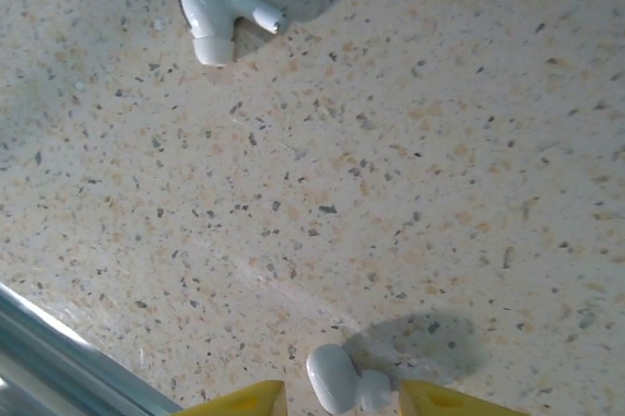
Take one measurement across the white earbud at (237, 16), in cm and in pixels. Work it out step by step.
Physical span ≈ 2.4 cm
Opposite edges: (192, 31), (270, 6)
Span in pixels = √((270 - 192)² + (31 - 6)²) = 82 px
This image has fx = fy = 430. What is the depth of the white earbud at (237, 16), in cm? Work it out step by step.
Depth = focal length × physical span / span in pixels = 430 × 2.4 / 82 = 12.6 cm
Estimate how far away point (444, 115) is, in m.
0.119
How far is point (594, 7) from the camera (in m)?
0.104
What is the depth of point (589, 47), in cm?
10.5
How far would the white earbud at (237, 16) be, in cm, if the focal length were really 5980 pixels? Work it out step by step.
Depth = focal length × physical span / span in pixels = 5980 × 2.4 / 82 = 175.0 cm
